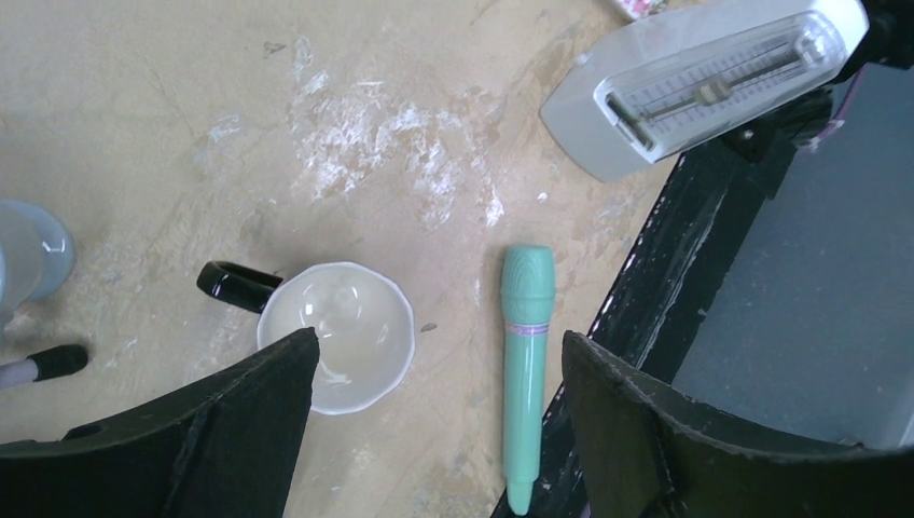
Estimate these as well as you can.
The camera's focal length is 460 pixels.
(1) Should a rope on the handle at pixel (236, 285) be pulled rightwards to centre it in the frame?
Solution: yes
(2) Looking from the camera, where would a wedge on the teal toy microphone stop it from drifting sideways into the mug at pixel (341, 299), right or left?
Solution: left
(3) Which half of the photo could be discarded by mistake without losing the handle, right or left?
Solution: right
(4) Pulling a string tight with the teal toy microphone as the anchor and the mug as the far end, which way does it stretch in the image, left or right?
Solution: left
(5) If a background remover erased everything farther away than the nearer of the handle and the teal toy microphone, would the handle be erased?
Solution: no
